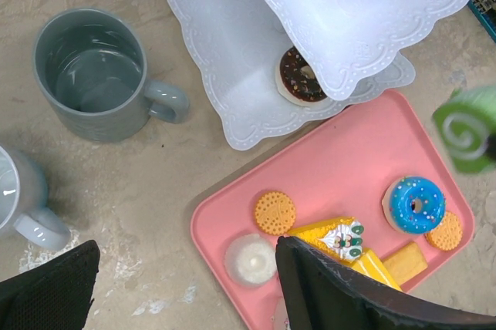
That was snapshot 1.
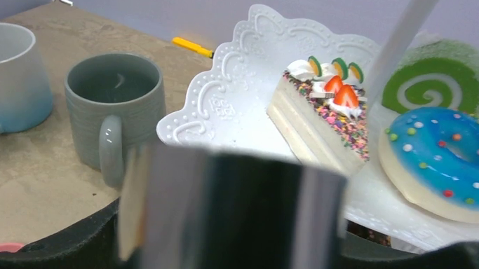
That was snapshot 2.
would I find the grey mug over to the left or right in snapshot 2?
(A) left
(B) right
A
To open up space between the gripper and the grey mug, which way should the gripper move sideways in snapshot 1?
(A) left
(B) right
B
